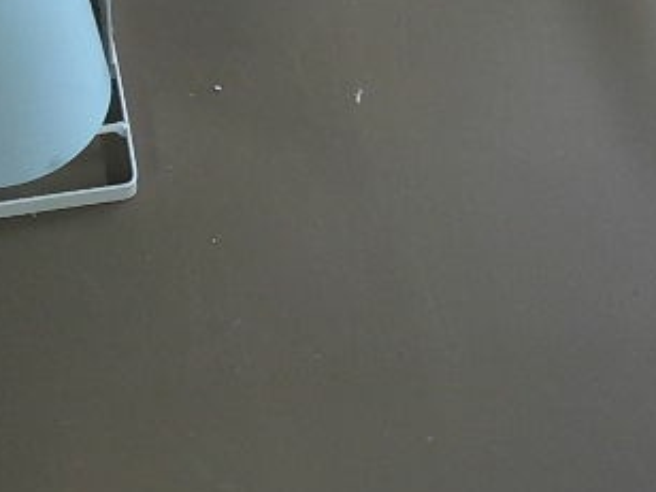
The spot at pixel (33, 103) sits 28.8 centimetres from the camera.
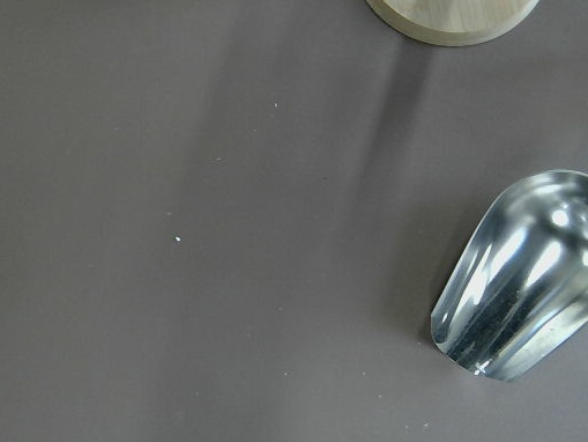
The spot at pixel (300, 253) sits 37.6 centimetres from the camera.
